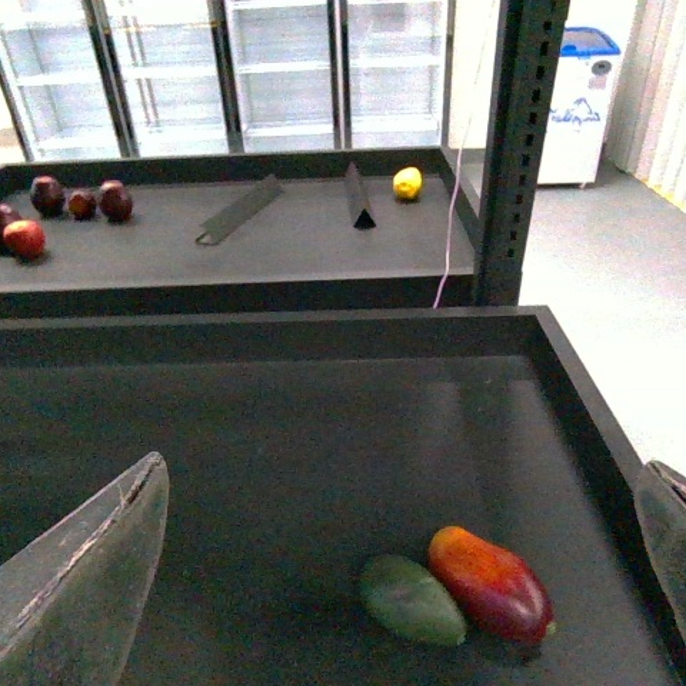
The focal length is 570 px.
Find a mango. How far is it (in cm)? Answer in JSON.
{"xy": [403, 596], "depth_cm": 47.3}
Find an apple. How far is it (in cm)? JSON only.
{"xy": [26, 239], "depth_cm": 113.9}
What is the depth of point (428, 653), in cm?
46.3
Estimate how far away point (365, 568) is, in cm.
51.5
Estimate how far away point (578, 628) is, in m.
0.477
